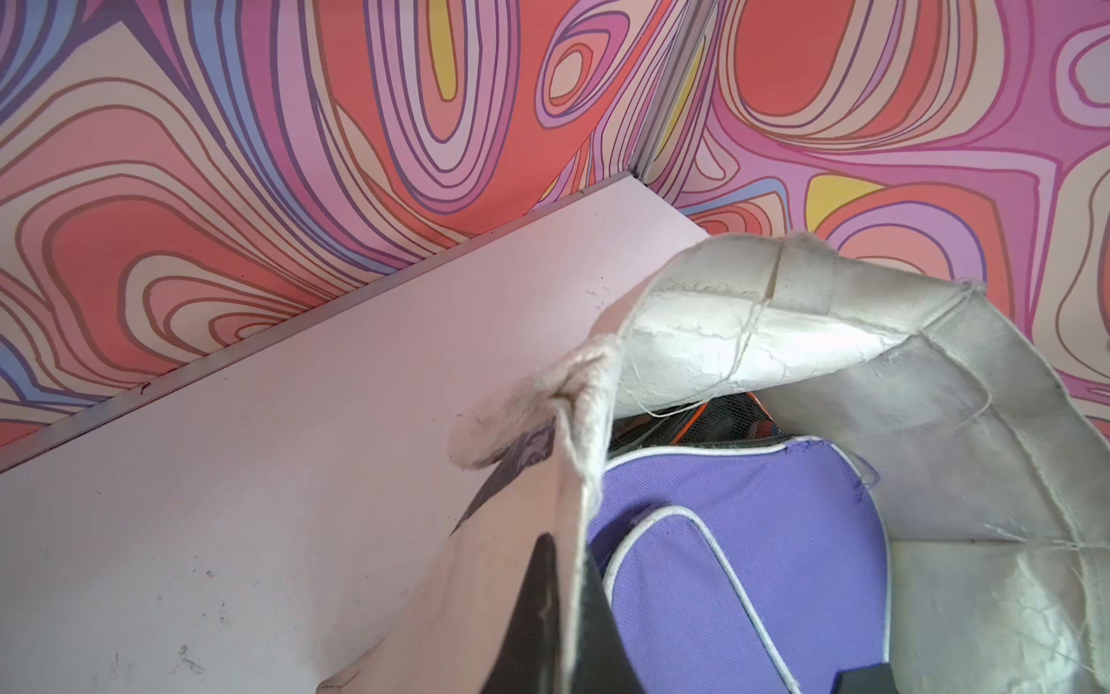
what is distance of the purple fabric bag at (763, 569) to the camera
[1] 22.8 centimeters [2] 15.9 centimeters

1

